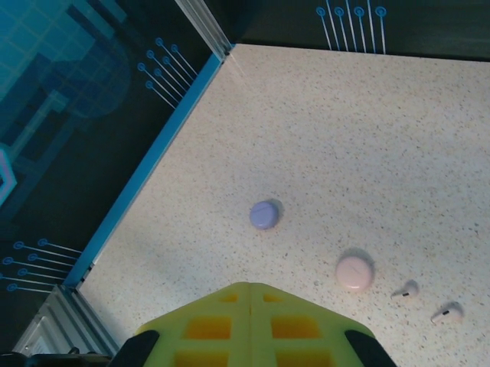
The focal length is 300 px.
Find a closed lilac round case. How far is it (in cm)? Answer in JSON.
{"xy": [263, 215], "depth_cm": 50.2}
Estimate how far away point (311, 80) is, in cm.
60.1
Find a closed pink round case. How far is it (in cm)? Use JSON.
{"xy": [354, 273], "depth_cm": 40.0}
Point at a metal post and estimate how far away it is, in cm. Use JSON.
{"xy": [207, 27], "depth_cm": 74.7}
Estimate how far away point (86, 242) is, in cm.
72.8
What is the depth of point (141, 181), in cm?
73.1
